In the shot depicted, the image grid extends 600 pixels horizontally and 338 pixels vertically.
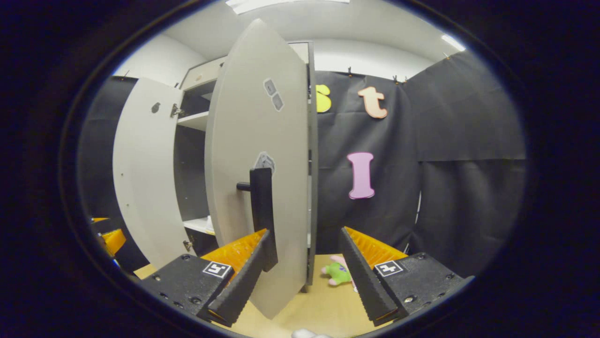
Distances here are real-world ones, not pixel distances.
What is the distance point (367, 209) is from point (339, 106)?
0.781 metres

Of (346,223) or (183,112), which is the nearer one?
(183,112)

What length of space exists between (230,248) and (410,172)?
3.405 feet

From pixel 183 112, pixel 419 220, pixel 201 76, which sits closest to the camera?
pixel 201 76

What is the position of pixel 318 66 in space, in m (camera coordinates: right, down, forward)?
(0.130, -0.913, 0.862)

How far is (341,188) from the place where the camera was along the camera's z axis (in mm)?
897

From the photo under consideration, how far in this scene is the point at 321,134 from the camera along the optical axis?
90.8cm

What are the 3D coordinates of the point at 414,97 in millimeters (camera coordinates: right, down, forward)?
(759, -572, 656)

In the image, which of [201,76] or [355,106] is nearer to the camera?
[201,76]

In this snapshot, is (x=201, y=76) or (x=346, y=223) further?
(x=346, y=223)

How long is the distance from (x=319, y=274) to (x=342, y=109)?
1123 millimetres

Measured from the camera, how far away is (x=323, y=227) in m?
0.923

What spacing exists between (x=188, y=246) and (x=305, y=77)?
77.3 centimetres

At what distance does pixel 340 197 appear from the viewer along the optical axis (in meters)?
0.901

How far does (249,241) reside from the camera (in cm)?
11.7

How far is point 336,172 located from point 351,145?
0.717 feet

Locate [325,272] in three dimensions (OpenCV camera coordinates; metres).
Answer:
(0.118, 0.562, 0.586)

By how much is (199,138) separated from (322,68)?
3.270 feet

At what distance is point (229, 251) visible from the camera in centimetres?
9.4

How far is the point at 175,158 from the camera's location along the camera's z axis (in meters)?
0.405

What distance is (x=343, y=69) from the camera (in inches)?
32.89

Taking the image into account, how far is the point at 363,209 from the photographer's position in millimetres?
876

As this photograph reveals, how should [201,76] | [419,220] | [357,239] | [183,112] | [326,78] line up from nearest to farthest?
[357,239], [201,76], [183,112], [419,220], [326,78]
